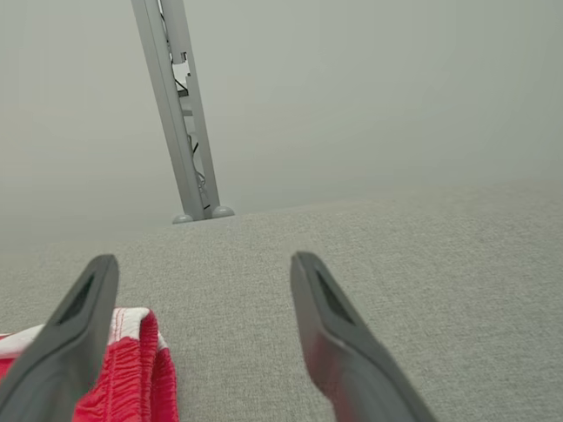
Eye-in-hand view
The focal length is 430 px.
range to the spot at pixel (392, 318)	283 millimetres
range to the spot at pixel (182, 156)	704 millimetres
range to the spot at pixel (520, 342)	264 millimetres
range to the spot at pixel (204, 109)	680 millimetres
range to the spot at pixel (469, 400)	229 millimetres
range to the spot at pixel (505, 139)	760 millimetres
